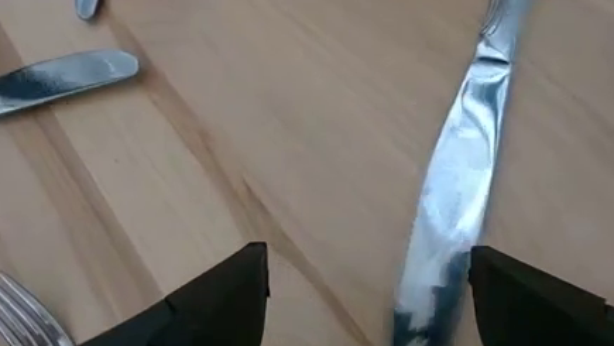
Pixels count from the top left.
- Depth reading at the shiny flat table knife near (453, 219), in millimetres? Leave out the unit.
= 131
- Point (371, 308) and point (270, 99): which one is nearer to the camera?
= point (371, 308)
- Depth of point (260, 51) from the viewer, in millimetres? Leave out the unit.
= 171
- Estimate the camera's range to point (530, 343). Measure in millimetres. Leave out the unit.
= 77
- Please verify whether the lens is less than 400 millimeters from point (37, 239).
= Yes
